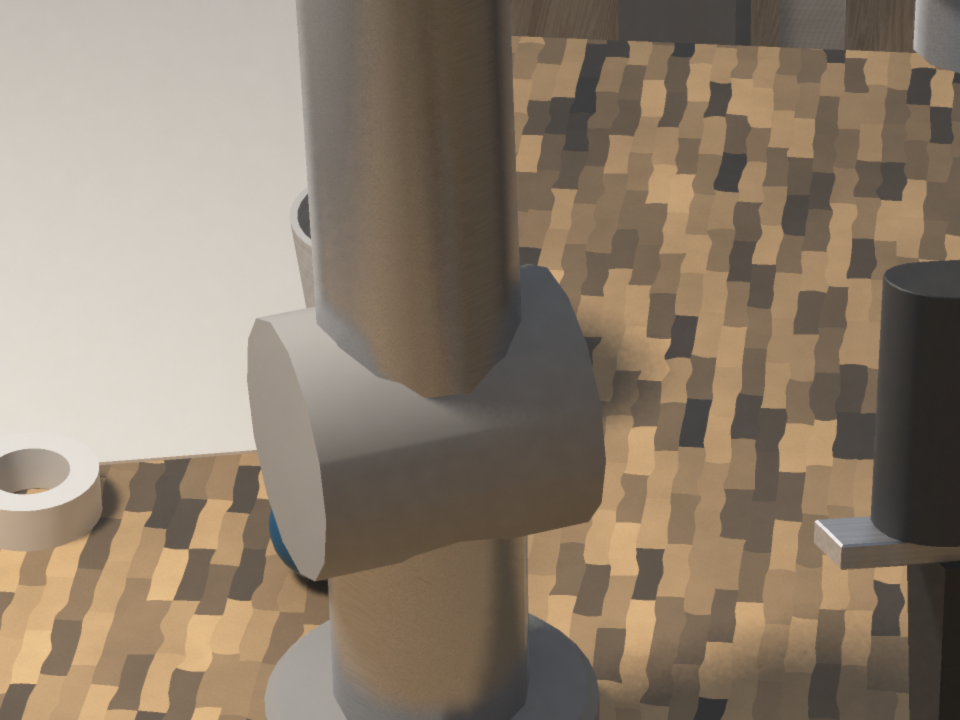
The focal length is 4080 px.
the spot at (491, 699) range from camera = 1.42m
distance camera to the spot at (273, 146) = 1.84m
further back: the spot at (652, 479) or the spot at (8, 117) = the spot at (8, 117)
the spot at (23, 588) camera distance = 1.56m
camera range to the spot at (376, 33) = 1.28m
